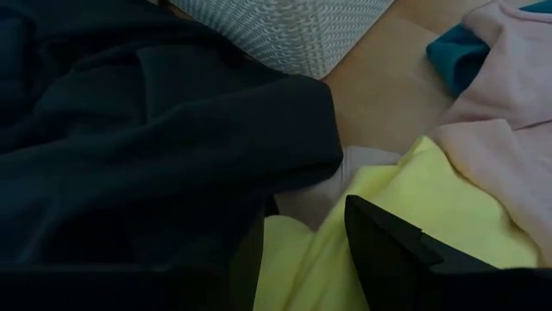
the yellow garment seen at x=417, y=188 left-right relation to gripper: right
